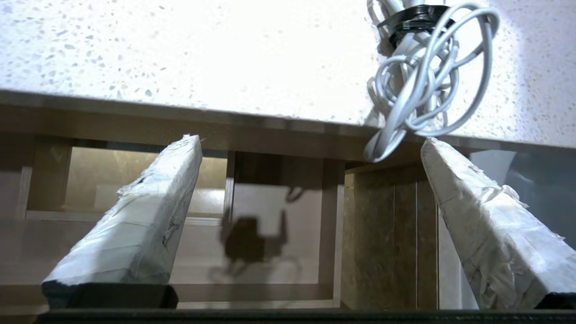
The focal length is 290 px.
depth of the speckled pale stone desk at pixel <202, 54> (mm)	184
the spot at pixel <41, 201> ↔ the speckled pale stone desk at pixel <202, 54> distance (mm)	554
the spot at pixel <281, 236> depth from viewpoint (mm)	698
